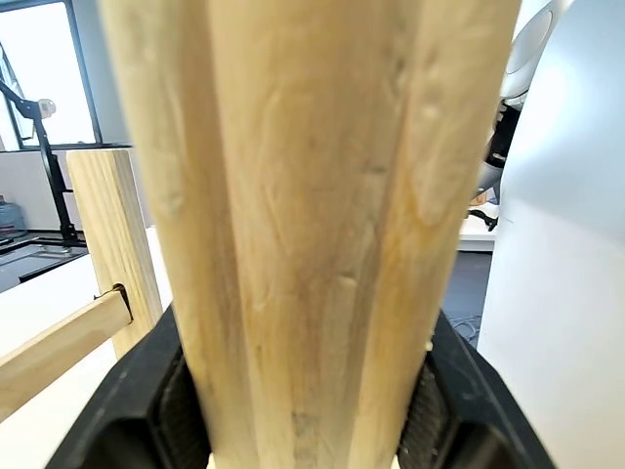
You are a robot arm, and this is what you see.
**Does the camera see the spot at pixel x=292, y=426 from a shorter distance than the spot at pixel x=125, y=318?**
yes

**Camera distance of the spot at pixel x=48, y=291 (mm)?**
504 millimetres

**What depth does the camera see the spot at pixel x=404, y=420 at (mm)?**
64 millimetres

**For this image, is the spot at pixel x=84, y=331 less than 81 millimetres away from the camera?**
no

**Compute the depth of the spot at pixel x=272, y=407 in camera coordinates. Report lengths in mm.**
59 millimetres

